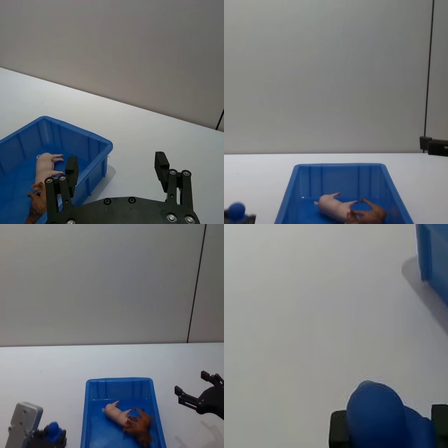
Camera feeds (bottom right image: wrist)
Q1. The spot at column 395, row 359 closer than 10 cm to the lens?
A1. No

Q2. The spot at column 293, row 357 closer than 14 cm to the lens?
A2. No

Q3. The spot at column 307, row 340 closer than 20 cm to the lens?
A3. No

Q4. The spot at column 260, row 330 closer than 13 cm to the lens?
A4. No

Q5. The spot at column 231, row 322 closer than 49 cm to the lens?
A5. Yes

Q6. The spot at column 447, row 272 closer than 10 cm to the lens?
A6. No

